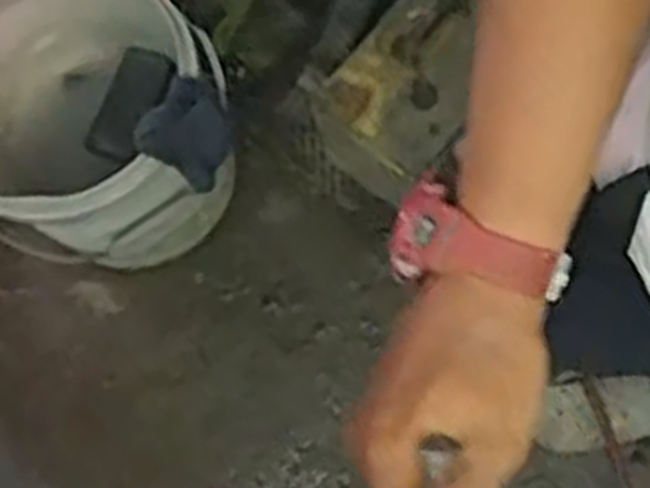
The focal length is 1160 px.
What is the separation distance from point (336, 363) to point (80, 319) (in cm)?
32.4

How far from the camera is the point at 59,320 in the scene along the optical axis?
4.852 ft

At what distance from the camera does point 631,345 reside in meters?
0.927

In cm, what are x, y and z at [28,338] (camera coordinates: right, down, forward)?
(-35.4, 11.1, 148.1)

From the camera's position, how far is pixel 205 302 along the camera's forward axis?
1462mm

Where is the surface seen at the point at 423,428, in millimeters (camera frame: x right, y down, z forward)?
(42, 76, 484)

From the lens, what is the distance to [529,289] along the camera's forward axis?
0.502m

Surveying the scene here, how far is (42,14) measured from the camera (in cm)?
134.7

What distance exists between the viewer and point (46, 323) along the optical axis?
1.481 meters

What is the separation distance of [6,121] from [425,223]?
957 millimetres

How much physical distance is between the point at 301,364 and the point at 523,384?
0.926 m

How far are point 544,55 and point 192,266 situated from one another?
104.4 cm

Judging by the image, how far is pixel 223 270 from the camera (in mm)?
1466

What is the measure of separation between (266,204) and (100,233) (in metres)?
0.244

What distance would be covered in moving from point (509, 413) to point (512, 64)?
147mm

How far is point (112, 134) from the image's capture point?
1.449 m

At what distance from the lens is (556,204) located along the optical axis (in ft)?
1.623

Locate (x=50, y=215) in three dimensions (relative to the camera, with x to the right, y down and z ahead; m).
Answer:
(-0.270, -0.030, 1.205)
